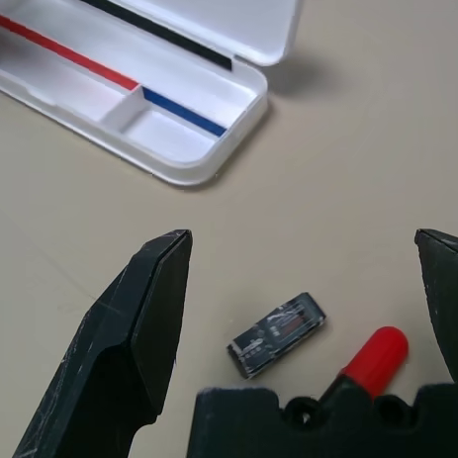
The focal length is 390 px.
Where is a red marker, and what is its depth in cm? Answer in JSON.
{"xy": [373, 357], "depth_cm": 16.6}
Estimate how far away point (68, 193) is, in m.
0.196
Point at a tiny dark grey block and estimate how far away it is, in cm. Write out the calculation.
Pixel: (277, 332)
Endpoints: (236, 364), (317, 304)
Apparent size = √((317 − 236)² + (364 − 304)²) = 101 px
Real size ≈ 4.3 cm
Distance from the camera = focal length × real size ÷ apparent size = 390 × 4.3 ÷ 101 = 16.6 cm
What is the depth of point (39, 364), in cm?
15.7
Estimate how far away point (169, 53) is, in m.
0.257
